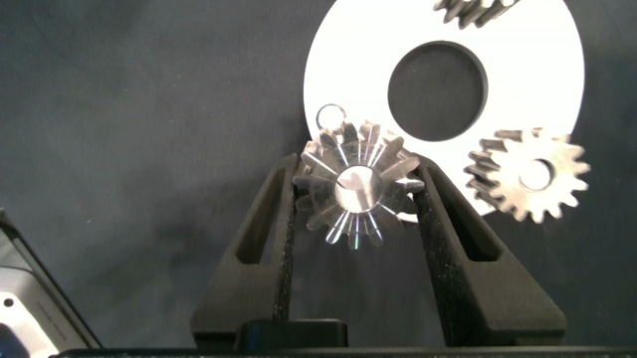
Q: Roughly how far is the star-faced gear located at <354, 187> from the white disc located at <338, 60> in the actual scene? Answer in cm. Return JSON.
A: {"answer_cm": 9.3}
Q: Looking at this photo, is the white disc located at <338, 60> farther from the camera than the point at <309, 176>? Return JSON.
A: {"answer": true}
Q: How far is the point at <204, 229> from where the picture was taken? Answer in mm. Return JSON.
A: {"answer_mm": 199}
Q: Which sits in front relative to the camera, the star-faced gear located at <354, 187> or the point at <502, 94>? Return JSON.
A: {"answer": "star-faced gear located at <354, 187>"}
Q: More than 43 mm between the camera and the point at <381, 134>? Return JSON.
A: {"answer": true}
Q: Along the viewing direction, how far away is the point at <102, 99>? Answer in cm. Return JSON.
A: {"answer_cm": 19.3}
